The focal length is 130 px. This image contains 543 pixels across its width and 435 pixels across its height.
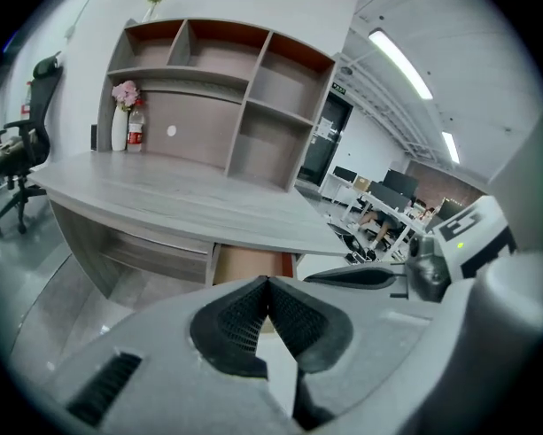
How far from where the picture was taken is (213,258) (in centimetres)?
25.2

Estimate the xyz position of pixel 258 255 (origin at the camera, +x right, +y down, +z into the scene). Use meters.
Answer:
(-0.035, 0.102, 0.351)

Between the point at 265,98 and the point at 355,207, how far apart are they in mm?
4182

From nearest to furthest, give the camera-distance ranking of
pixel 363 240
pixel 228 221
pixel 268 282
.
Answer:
pixel 268 282 → pixel 228 221 → pixel 363 240

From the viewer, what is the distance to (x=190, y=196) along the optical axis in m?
0.264

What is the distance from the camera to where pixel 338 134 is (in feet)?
9.499

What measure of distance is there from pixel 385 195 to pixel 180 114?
2669 mm

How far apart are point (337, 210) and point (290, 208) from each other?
3.330 meters

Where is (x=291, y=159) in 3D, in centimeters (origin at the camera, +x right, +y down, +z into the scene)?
(8.9, -24.9, 54.7)

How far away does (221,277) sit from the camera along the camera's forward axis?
11.21 inches

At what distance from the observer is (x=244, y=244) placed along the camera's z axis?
0.212 meters

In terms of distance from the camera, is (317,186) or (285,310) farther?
(317,186)

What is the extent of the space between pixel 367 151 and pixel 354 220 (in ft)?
6.730

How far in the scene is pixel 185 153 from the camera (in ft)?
1.612

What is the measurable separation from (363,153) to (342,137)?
2.813ft

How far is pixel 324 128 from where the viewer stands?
2.805m

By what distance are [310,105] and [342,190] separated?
364.3 centimetres

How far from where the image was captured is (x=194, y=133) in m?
0.455

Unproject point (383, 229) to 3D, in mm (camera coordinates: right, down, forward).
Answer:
(1998, 222, 2013)

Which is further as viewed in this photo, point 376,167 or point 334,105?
point 376,167

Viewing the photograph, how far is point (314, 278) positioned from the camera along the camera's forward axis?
0.132 metres

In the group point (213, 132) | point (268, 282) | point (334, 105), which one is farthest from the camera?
point (334, 105)

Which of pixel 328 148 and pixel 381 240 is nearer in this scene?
pixel 381 240
